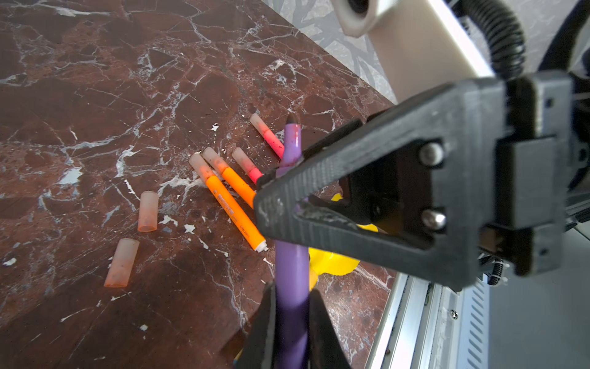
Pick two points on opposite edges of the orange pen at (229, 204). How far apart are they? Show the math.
Physical span ≈ 13.5 cm
Opposite edges: (192, 155), (263, 250)
Apparent span = sqrt((263 - 192)^2 + (250 - 155)^2) = 119 px
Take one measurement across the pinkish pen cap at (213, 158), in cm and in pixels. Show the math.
Physical span ≈ 3.6 cm
Opposite edges: (204, 149), (224, 169)
Apparent span = sqrt((224 - 204)^2 + (169 - 149)^2) = 28 px
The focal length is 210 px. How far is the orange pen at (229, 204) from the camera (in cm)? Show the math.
Distance from the camera = focal length * physical span / apparent span = 210 * 13.5 / 119 = 23.8 cm
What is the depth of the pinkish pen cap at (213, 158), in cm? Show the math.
Distance from the camera = focal length * physical span / apparent span = 210 * 3.6 / 28 = 27.0 cm
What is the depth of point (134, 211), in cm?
21.0
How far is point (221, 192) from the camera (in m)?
0.236
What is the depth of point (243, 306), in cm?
19.8
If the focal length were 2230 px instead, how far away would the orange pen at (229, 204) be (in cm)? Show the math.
Distance from the camera = focal length * physical span / apparent span = 2230 * 13.5 / 119 = 253.0 cm
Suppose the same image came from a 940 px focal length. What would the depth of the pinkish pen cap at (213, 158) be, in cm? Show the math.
Distance from the camera = focal length * physical span / apparent span = 940 * 3.6 / 28 = 120.9 cm
